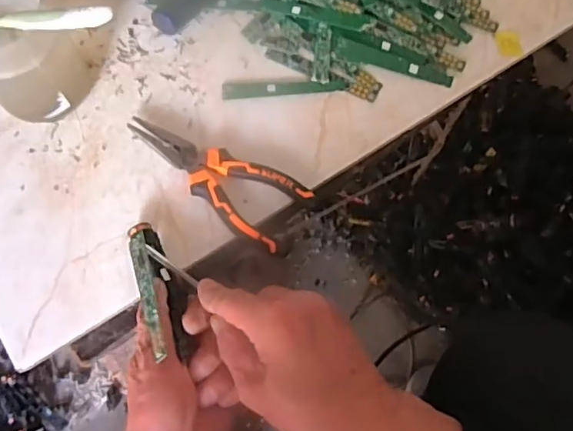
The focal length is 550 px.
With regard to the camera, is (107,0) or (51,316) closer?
(51,316)

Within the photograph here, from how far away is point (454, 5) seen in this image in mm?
467

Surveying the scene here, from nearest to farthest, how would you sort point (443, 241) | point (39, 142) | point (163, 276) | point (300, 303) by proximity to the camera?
point (300, 303)
point (163, 276)
point (39, 142)
point (443, 241)

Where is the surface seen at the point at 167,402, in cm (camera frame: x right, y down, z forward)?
(-7.2, 11.3, 33.6)

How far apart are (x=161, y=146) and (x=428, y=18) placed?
246mm

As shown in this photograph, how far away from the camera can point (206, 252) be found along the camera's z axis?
1.351 feet

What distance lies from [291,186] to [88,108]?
176 millimetres

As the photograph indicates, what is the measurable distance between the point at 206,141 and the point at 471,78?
22.5 centimetres

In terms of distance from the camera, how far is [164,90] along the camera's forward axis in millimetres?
449

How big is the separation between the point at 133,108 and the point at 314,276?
470 mm

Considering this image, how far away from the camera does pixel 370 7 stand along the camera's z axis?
46.0 cm

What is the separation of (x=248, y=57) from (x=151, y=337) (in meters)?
0.239

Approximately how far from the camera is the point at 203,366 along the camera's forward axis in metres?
0.356

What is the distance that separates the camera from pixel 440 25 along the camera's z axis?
461 millimetres

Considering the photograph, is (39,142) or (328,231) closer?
(39,142)

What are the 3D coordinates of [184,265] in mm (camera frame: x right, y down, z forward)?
(-75, 37, 405)

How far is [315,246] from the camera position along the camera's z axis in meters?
0.857

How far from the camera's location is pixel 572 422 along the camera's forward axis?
0.346m

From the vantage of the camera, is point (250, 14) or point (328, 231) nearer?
point (250, 14)

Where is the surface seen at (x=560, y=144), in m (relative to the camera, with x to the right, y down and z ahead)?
(0.386, -0.100, 0.775)

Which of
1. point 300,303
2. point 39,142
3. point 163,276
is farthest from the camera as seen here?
point 39,142

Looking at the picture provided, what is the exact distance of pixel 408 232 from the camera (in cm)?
84.8

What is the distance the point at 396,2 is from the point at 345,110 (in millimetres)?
106
